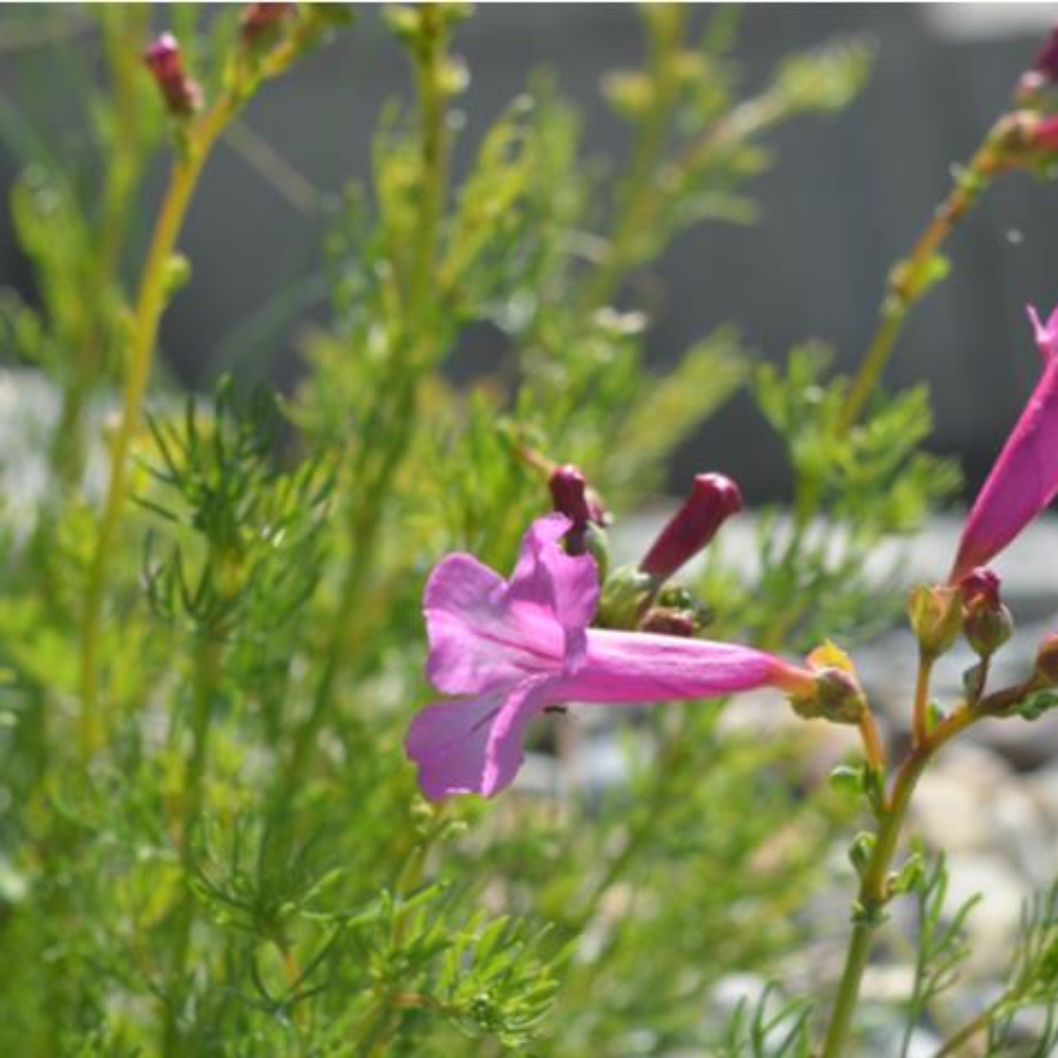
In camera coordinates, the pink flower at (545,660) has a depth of 288 millimetres.
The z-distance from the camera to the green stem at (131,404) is 364 millimetres.
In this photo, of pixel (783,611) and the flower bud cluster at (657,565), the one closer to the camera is the flower bud cluster at (657,565).
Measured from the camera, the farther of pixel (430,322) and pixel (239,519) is pixel (430,322).
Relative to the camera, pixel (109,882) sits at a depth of 385 millimetres.
